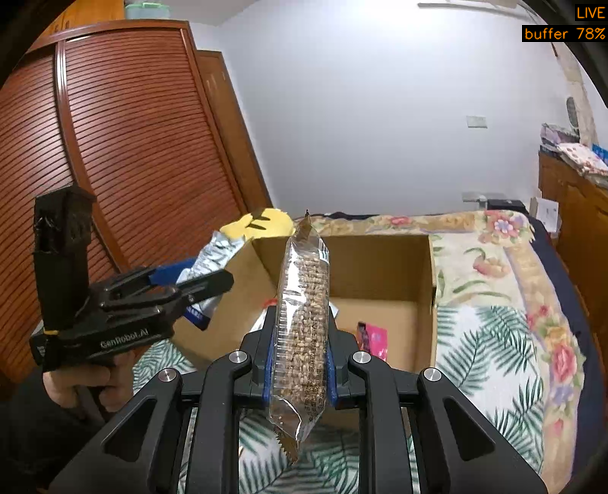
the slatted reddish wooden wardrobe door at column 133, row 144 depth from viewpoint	660 millimetres
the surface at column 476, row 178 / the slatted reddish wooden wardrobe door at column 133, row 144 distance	2178 millimetres
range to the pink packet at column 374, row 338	299 millimetres
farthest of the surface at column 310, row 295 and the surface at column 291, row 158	The surface at column 291, row 158
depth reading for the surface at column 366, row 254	338 millimetres
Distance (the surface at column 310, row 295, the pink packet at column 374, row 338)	244 millimetres
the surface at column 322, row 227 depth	1245 millimetres
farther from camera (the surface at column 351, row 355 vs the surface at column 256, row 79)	The surface at column 256, row 79
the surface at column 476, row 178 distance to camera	1388 millimetres
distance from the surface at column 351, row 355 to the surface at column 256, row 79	2240 millimetres
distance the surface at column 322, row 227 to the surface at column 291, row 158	1049 millimetres
